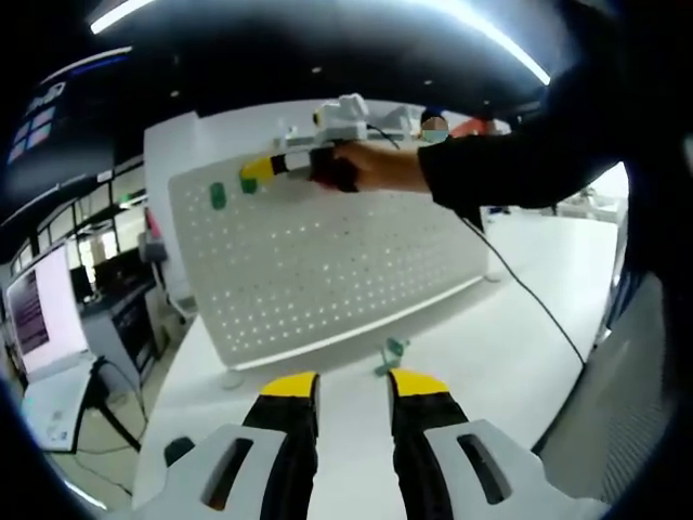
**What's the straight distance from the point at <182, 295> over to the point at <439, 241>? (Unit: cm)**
279.5 cm.

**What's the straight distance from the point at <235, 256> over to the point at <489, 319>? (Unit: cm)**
49.0 cm.

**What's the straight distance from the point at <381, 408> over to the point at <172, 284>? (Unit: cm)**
282.9 cm.

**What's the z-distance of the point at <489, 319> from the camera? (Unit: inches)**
15.6 in.

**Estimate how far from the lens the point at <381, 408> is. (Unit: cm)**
26.3 cm.

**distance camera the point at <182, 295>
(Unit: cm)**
219.3 cm.

